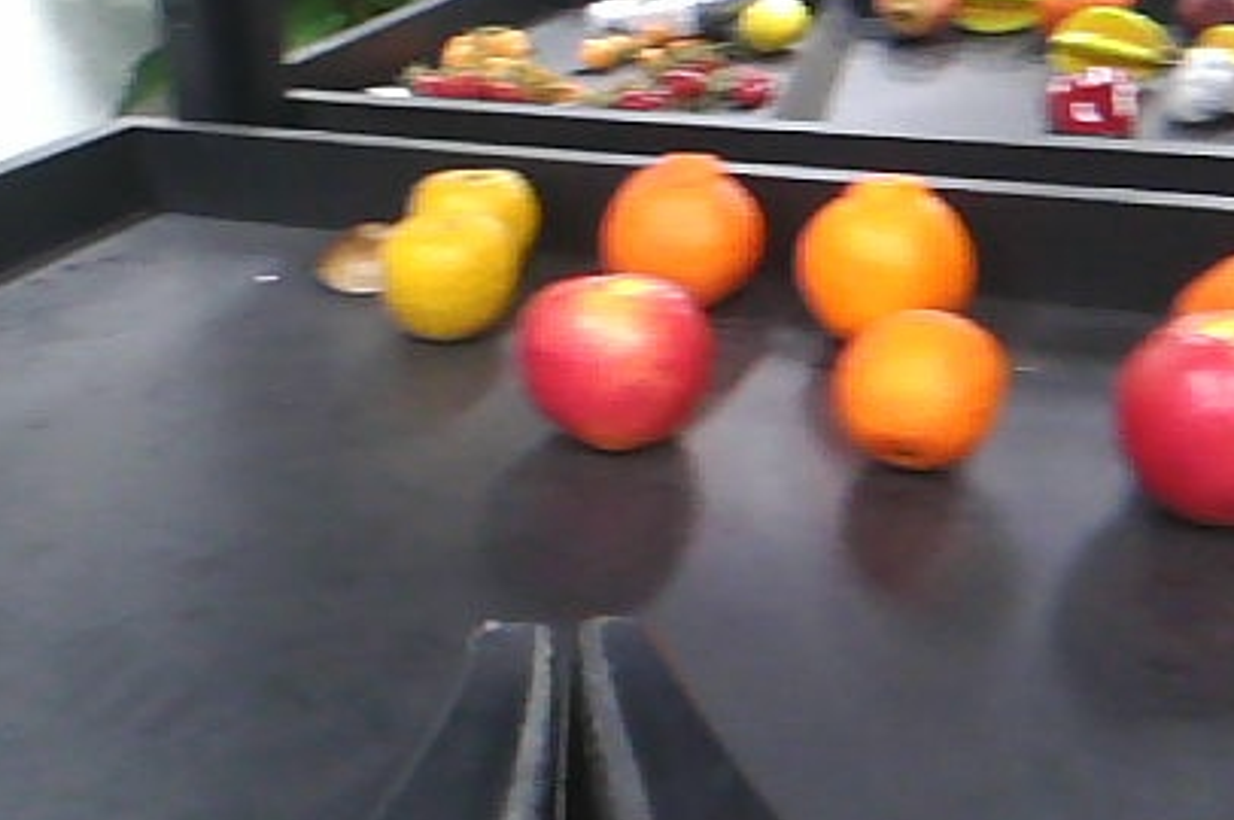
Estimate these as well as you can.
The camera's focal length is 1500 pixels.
the lemon at (448, 256) grasp width (centimeters)	8.0
